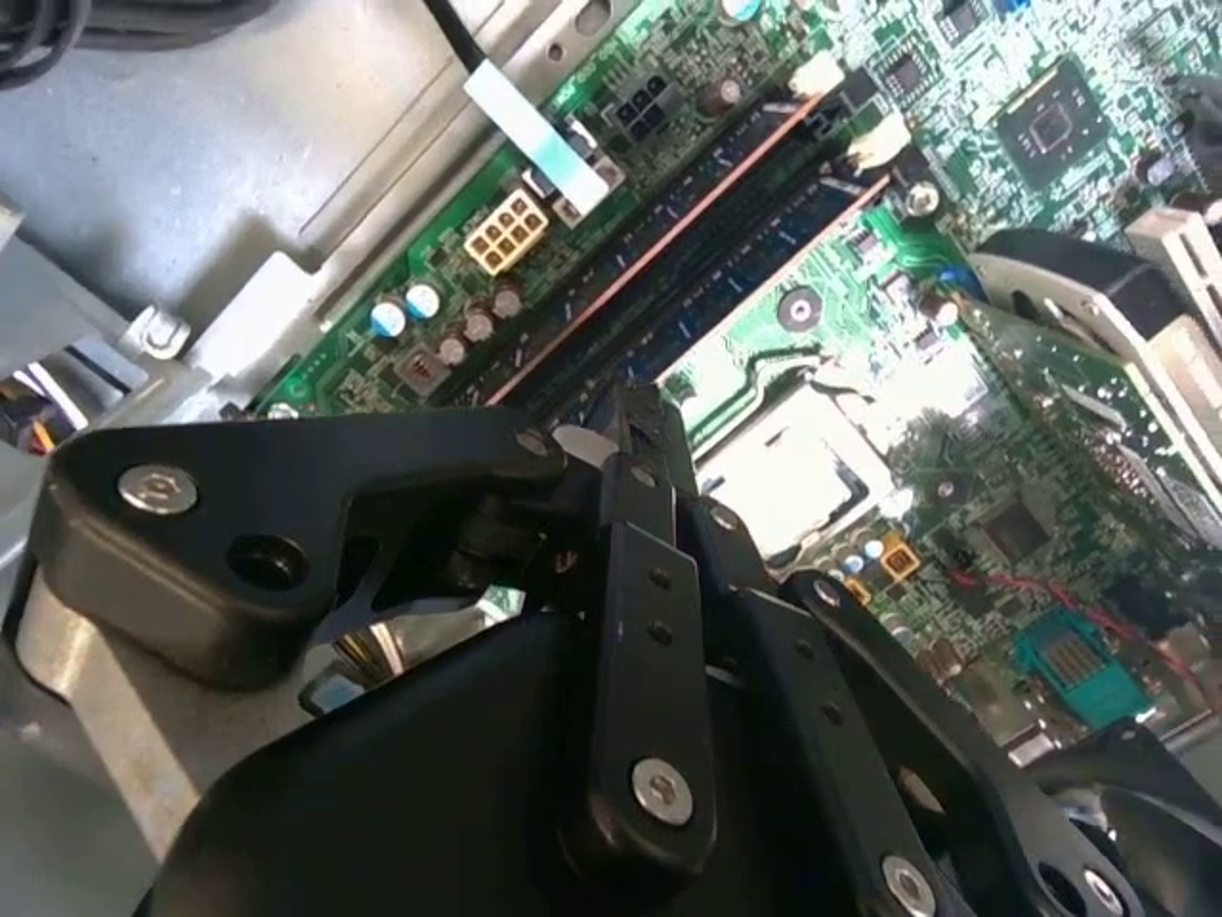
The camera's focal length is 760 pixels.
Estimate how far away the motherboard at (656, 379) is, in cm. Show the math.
Real span ≈ 19.7 cm
Edge pixels: (277, 379), (1161, 379)
Apparent span = 1161 − 277 = 884 px
Depth = focal length × real span / apparent span = 760 × 19.7 / 884 = 16.9 cm
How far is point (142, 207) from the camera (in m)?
0.191
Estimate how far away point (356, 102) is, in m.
0.185
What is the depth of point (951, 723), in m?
0.097
